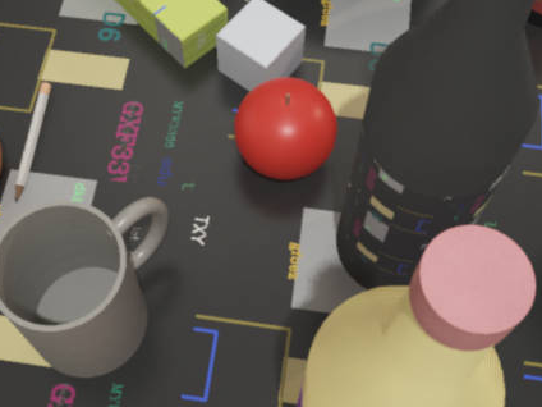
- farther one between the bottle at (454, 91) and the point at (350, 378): The bottle at (454, 91).
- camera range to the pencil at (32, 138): 56.9 centimetres.
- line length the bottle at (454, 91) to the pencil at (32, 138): 33.2 centimetres.
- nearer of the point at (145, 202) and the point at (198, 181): The point at (145, 202).
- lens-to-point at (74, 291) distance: 52.6 centimetres.
